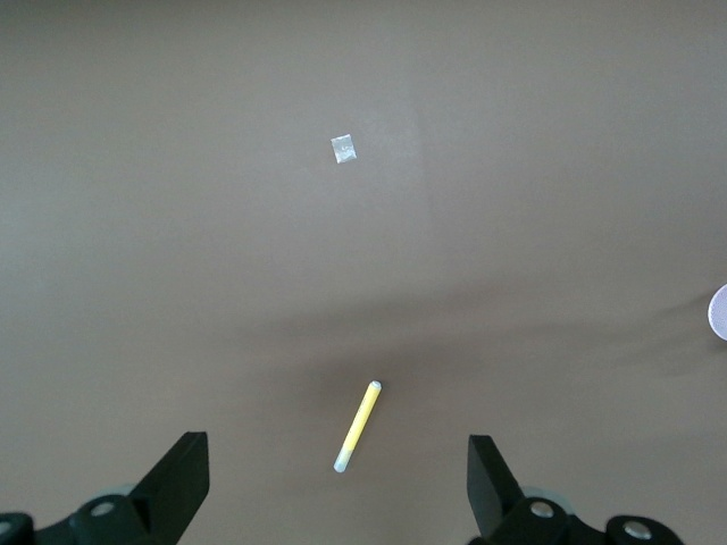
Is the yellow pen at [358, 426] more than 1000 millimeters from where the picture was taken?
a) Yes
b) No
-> b
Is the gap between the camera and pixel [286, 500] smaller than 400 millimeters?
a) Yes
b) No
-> b
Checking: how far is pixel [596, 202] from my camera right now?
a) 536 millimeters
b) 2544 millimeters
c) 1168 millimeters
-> a
